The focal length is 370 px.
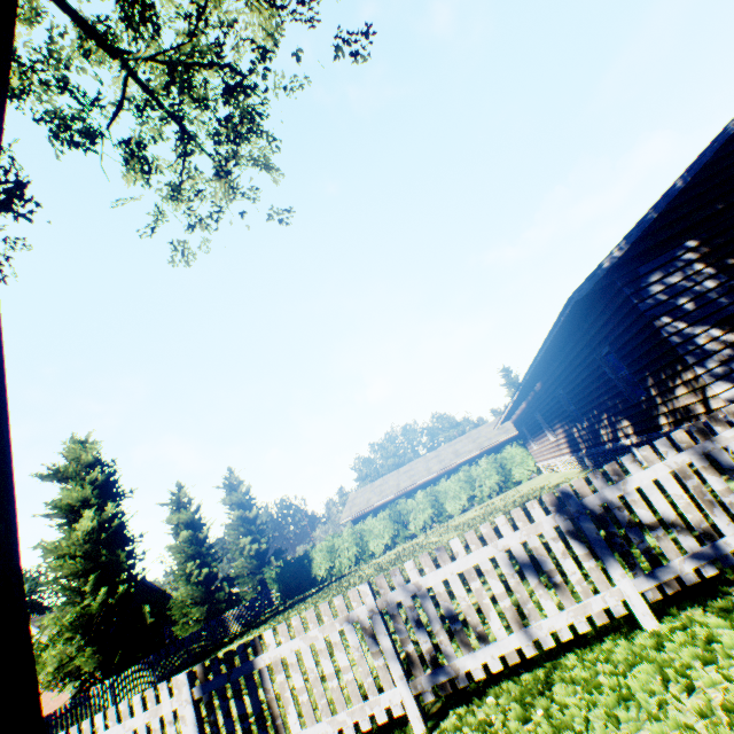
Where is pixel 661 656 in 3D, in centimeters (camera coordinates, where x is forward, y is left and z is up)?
(306, -246, -242)

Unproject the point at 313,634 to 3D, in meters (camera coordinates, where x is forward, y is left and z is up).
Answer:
(4.17, 0.61, -3.04)

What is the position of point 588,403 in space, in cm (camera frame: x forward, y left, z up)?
(1287, -778, -127)

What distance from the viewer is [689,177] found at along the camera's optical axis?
8062 mm

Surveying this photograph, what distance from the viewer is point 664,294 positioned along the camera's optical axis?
798 cm

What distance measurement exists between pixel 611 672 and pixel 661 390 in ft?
25.3

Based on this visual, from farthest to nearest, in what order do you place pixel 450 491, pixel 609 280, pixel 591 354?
pixel 450 491
pixel 591 354
pixel 609 280

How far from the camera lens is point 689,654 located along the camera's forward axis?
292cm

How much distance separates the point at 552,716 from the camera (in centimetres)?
305

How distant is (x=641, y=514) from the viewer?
3.77 m

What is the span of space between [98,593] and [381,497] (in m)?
19.8

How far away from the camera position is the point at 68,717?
42.6 feet

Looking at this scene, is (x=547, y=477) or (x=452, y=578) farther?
(x=547, y=477)

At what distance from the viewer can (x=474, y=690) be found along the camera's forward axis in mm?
3939

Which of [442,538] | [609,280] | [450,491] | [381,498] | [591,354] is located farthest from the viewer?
[381,498]

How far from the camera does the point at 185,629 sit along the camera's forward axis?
2319 centimetres

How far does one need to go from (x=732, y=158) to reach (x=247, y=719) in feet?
45.4

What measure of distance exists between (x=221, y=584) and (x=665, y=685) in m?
27.8

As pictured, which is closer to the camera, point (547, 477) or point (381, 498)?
point (547, 477)

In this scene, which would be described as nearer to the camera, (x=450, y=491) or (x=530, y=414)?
(x=530, y=414)

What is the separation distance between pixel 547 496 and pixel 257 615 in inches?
1125

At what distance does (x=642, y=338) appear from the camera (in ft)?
27.7

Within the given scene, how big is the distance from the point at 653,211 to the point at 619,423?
6.47 meters
